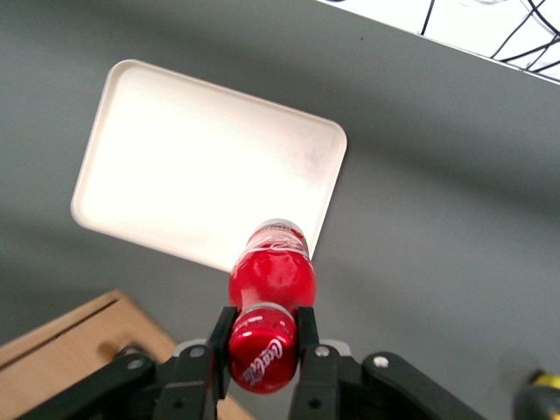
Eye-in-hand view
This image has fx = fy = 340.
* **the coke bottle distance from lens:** 6 inches
